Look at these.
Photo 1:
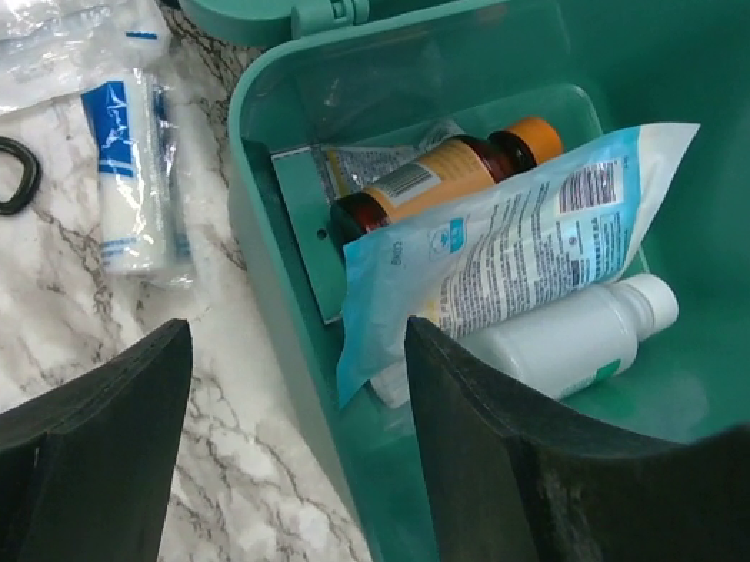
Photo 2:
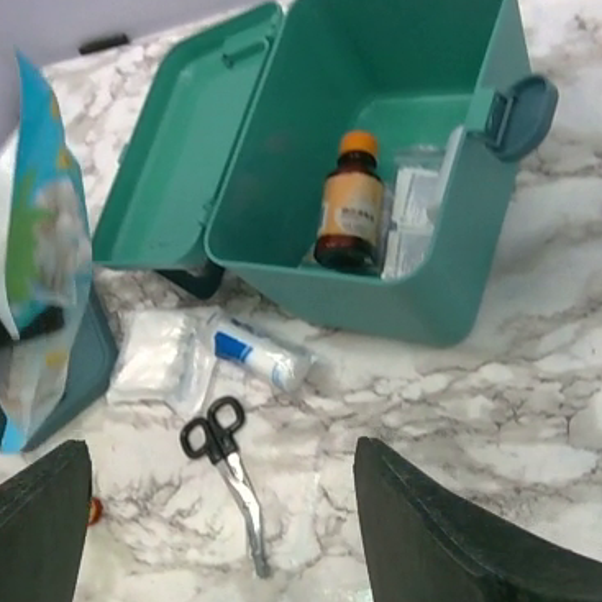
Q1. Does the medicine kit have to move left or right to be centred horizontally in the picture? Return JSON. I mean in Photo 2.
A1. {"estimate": "left"}

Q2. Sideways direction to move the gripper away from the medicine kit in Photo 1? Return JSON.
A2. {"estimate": "left"}

